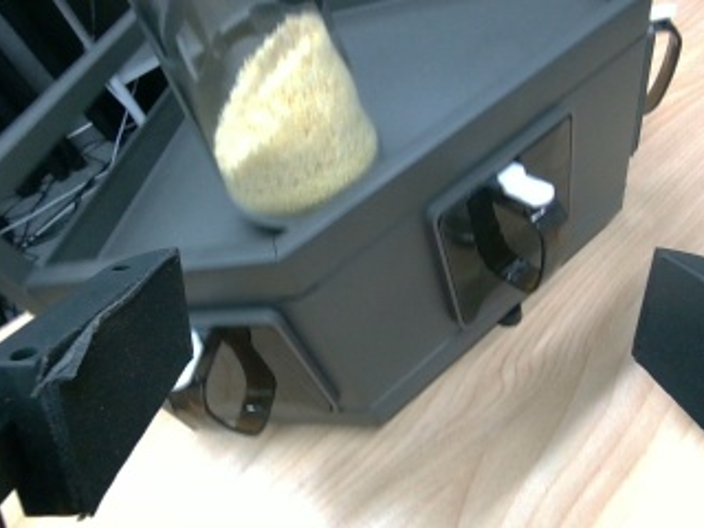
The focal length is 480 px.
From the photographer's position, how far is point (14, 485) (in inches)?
2.59

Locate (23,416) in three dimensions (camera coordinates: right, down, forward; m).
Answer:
(-0.042, 0.020, 0.063)

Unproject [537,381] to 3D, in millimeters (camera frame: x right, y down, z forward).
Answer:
(103, 65, 258)

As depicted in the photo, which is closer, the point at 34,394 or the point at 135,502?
the point at 34,394

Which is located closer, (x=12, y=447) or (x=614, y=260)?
(x=12, y=447)

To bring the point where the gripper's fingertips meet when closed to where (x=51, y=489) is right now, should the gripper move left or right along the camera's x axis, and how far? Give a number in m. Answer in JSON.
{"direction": "left", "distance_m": 0.056}

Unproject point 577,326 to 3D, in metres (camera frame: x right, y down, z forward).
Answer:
(0.132, 0.037, 0.272)

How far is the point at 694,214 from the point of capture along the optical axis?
300mm

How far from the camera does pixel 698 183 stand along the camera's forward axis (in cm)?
31.3

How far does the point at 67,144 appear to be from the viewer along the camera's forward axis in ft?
6.265

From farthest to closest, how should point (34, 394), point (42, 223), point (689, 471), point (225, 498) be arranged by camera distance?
point (42, 223), point (225, 498), point (689, 471), point (34, 394)

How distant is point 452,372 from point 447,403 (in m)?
0.019

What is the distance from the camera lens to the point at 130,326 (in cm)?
7.9

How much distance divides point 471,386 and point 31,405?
0.238m

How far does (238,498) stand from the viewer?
26.4 centimetres

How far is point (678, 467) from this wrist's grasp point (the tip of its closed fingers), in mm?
194

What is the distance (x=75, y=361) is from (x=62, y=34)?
1967mm

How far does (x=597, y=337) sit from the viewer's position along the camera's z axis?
26.5 cm

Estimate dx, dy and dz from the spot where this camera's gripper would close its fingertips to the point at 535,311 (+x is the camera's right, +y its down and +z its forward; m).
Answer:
(0.097, 0.027, 0.176)

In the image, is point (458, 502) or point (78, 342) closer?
point (78, 342)

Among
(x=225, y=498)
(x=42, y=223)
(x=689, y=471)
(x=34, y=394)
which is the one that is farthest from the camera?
(x=42, y=223)

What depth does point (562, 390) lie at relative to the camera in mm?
251

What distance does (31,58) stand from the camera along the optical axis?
1.632m

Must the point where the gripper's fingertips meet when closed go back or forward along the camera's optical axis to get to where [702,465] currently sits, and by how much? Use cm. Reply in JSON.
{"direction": "forward", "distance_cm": 10.0}

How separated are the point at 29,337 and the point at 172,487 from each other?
0.818 feet

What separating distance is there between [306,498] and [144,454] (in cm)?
11.3
